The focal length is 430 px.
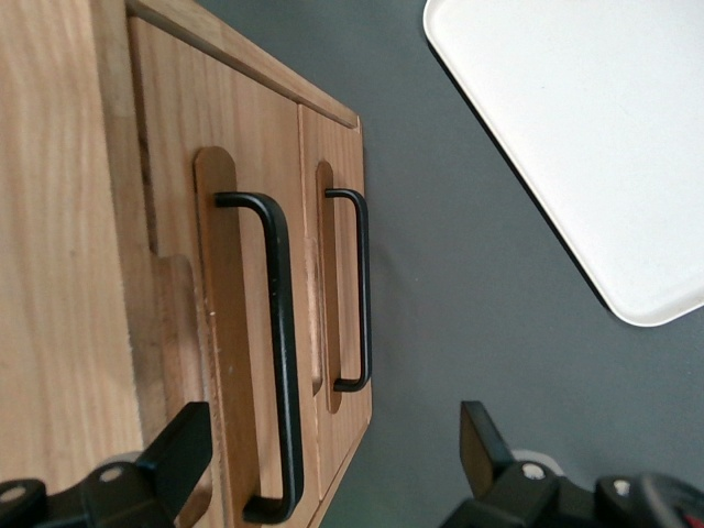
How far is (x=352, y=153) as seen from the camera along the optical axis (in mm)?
415

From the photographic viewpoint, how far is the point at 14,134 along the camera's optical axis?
0.153 meters

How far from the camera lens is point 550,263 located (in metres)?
0.423

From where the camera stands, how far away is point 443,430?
0.485 meters

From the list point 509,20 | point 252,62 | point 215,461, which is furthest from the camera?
point 509,20

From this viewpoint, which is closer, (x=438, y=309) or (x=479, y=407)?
(x=479, y=407)

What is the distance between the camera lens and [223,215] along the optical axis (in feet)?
0.666

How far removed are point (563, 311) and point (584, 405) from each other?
10.2 centimetres

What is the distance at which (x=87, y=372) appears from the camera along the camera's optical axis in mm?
160

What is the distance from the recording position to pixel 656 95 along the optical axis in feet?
1.231

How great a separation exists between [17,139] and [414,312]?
15.09 inches

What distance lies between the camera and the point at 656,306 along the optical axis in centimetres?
40.2

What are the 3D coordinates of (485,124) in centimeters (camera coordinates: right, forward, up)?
(12.6, 41.5, 13.8)

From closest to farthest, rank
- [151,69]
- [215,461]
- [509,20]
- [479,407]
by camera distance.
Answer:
[479,407] < [151,69] < [215,461] < [509,20]

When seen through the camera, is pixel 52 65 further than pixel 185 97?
No

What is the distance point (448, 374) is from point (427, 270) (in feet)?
0.395

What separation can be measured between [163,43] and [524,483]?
0.194 meters

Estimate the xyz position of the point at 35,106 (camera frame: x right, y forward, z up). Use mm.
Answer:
(-113, 148, 56)

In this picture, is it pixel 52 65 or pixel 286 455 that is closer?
pixel 52 65

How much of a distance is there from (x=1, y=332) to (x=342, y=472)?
0.307 m

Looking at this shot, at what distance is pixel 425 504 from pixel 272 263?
0.442 meters

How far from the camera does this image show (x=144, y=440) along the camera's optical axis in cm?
15.8

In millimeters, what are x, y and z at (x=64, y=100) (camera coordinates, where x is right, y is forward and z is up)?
(-101, 144, 56)
